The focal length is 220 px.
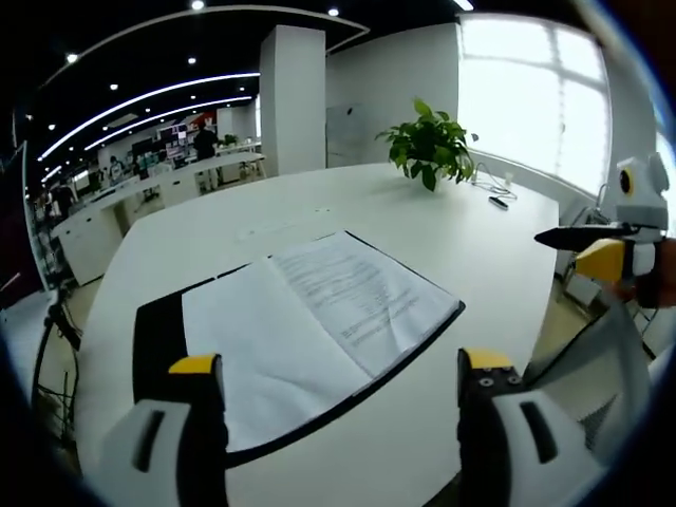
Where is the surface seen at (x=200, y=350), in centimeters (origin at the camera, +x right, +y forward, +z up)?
(-18.8, 23.4, -12.9)

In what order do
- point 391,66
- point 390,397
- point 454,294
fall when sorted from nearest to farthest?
point 390,397, point 454,294, point 391,66

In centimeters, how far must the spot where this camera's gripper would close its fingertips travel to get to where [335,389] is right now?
11.8

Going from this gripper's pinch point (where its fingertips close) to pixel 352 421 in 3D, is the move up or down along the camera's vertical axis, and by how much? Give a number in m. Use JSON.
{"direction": "down", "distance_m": 0.109}

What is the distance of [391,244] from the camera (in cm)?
46.6

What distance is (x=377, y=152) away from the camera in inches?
113.70

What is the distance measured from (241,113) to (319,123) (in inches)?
174.10

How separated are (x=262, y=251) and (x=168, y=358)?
28.6 centimetres

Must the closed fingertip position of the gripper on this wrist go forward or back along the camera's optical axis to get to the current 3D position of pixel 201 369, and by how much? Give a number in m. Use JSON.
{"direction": "back", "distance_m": 0.038}

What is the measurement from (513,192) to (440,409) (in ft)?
4.478

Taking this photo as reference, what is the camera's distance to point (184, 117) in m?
4.242

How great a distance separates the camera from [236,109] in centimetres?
500.8

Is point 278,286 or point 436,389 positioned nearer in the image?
point 436,389

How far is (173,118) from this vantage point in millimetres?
4087

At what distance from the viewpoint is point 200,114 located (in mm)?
4476

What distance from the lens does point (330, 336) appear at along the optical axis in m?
0.259

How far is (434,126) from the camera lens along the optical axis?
2.319 ft

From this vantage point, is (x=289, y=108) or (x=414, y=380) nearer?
(x=414, y=380)

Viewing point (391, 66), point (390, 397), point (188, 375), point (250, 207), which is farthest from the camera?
point (391, 66)

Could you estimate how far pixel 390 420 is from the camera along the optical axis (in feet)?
0.568

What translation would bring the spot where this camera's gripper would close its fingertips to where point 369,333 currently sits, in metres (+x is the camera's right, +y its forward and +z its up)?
(0.032, 0.145, -0.040)

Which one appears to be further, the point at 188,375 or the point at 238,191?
the point at 238,191

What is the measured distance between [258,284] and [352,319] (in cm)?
16.7

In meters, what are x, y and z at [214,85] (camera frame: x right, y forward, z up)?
(-3.278, 3.840, 4.403)

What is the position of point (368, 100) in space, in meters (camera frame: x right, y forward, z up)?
(0.402, 2.667, 2.221)

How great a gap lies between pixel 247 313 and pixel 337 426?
19.8 cm

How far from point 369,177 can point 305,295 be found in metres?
0.822
